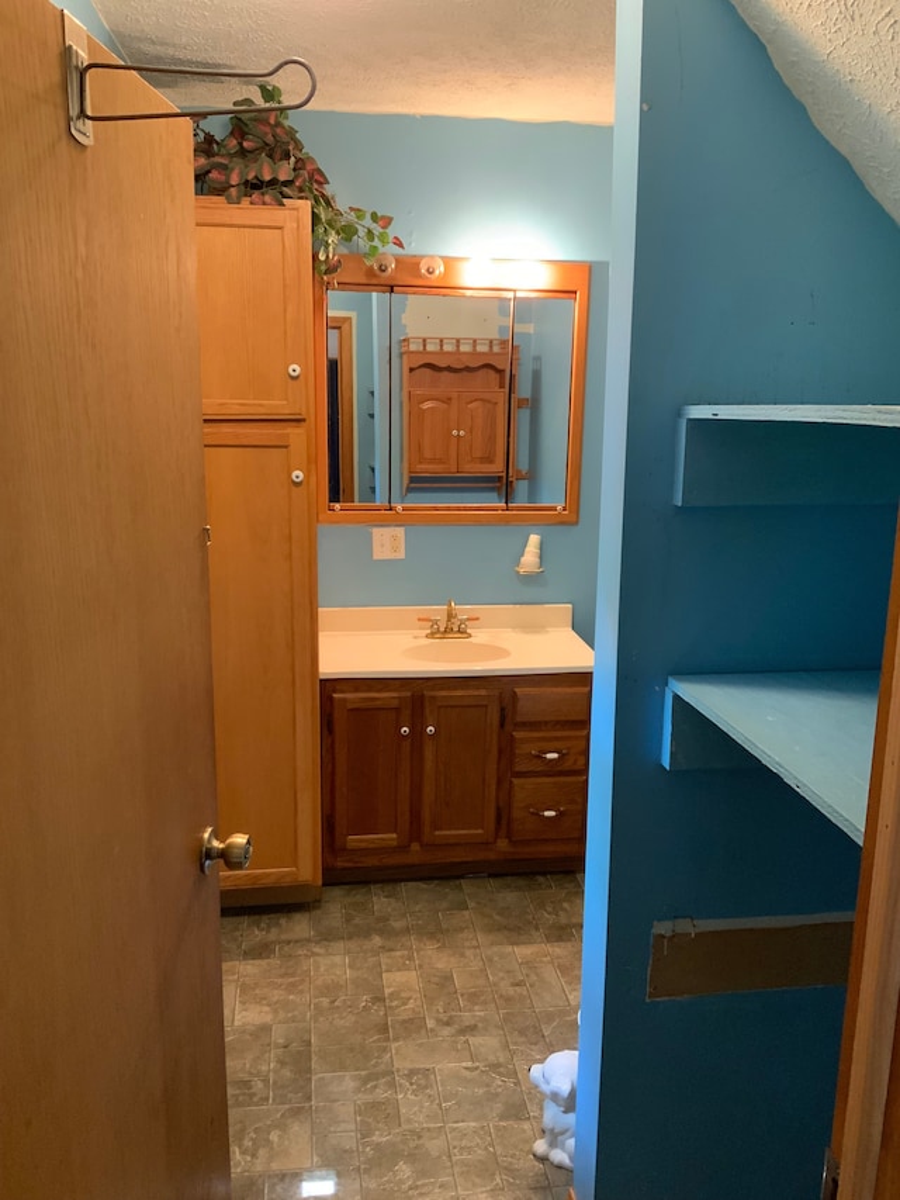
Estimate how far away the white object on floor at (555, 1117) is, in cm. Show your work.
Endpoints: (561, 1050), (556, 1167)
True span ≈ 25.7 cm
Apparent span = √((561 - 556)² + (1167 - 1050)²) = 117 px
Focal length ≈ 920 px
Distance = focal length × true span / apparent span = 920 × 25.7 / 117 = 202.1 cm
